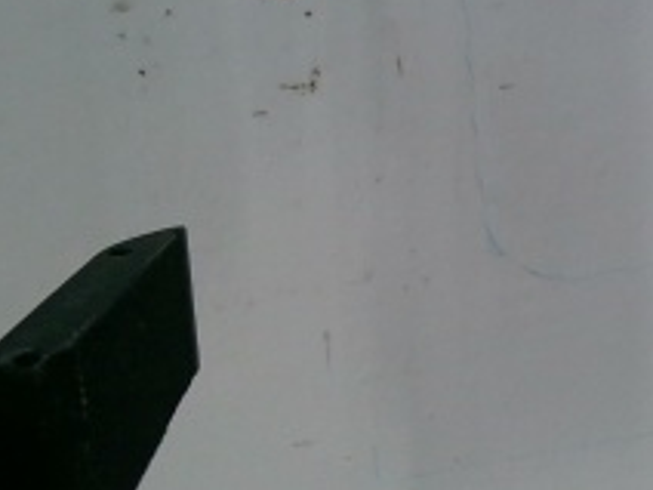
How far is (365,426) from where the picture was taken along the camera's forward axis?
26.0 cm

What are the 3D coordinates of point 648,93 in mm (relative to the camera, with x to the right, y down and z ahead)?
(119, -56, 236)

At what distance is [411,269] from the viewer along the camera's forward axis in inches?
9.73

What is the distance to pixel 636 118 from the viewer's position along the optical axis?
0.780 feet

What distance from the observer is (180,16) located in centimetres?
22.7

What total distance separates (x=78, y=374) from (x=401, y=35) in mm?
187

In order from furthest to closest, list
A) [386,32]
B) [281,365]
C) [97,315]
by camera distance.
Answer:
[281,365], [386,32], [97,315]

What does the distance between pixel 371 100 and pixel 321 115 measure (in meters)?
0.02

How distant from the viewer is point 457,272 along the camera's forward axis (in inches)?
9.76

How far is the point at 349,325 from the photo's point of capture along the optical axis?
0.25 metres

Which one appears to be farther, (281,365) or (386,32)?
(281,365)

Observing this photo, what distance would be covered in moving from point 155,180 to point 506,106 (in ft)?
0.42

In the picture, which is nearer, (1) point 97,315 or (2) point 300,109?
(1) point 97,315

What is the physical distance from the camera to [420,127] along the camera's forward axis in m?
0.24

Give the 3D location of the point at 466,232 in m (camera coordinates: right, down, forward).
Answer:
(0.052, -0.005, 0.245)

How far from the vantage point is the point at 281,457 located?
26.1 centimetres

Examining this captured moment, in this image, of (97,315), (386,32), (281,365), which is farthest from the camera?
(281,365)

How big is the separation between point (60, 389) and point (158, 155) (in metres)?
0.17

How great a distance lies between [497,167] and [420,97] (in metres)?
0.04

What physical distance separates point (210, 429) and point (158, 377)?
175 millimetres

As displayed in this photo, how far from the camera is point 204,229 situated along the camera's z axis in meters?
0.24

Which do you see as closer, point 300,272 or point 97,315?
point 97,315

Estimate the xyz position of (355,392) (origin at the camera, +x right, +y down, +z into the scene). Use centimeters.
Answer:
(1.2, 5.6, 25.6)
